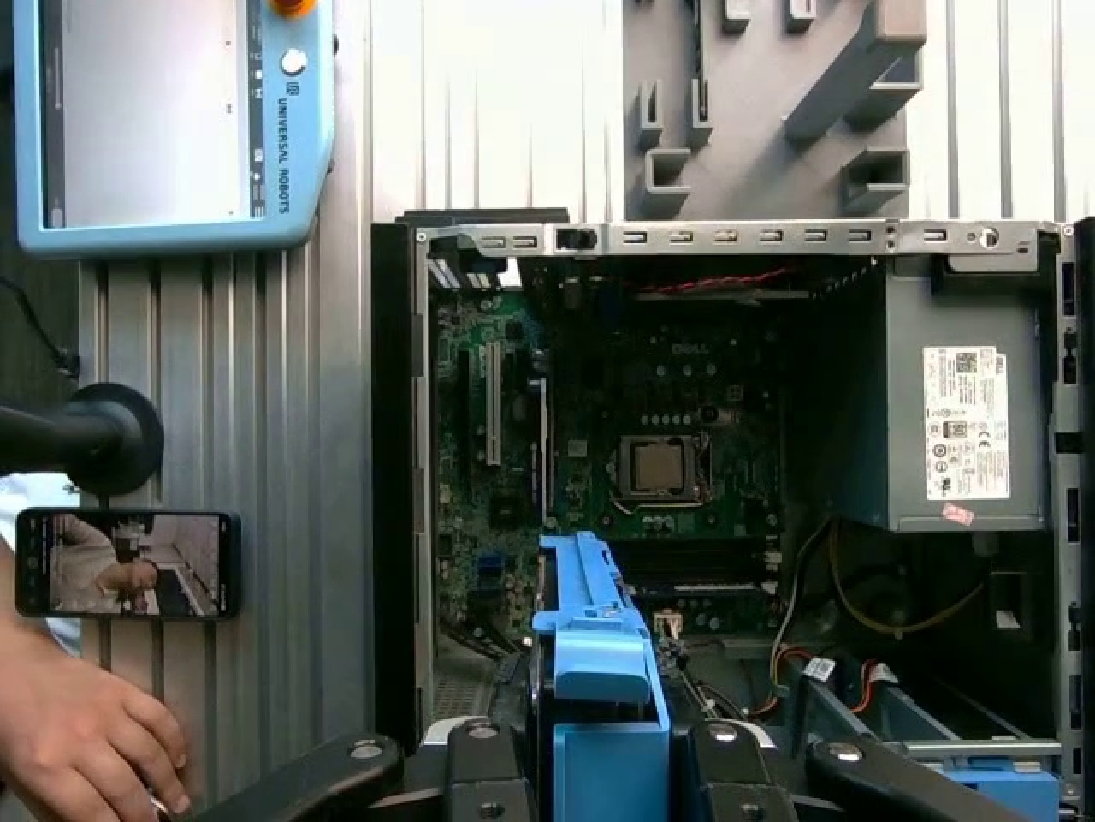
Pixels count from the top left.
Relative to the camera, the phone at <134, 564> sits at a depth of 49 cm.
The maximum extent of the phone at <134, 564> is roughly 16 cm.
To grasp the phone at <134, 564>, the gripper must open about 8 cm.
